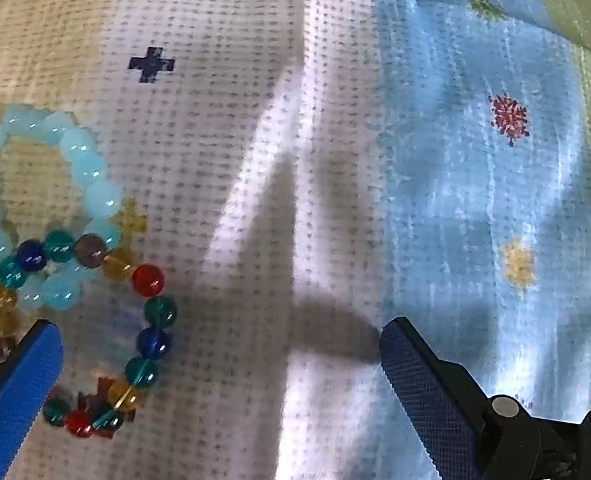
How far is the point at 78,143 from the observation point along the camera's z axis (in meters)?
0.114

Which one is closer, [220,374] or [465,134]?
[220,374]

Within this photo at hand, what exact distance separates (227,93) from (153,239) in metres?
0.055

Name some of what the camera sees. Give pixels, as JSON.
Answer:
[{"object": "multicolour bead bracelet", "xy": [152, 312]}]

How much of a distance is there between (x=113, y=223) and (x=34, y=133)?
4.8 centimetres

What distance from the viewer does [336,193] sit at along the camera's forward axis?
0.125 m

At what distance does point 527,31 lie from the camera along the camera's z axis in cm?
15.6

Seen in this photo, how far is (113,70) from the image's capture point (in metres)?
0.123

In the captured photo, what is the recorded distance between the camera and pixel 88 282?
0.109 meters

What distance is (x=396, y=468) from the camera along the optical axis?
0.359ft

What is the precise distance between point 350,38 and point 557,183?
10.5cm

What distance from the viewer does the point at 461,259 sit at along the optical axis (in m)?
0.128

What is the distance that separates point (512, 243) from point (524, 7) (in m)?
0.134

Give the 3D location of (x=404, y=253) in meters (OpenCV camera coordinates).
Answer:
(0.035, 0.005, 0.125)

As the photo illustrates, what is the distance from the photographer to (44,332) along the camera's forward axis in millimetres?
89

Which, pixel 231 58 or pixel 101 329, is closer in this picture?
pixel 101 329

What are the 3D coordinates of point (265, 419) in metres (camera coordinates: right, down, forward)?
(-0.007, 0.052, 0.107)
